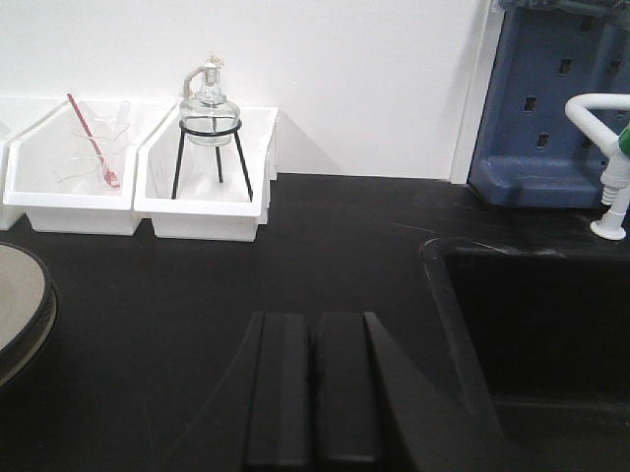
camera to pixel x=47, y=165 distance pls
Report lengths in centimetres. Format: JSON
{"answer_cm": 64.6}
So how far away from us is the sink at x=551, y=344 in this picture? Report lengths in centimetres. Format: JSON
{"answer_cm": 71.1}
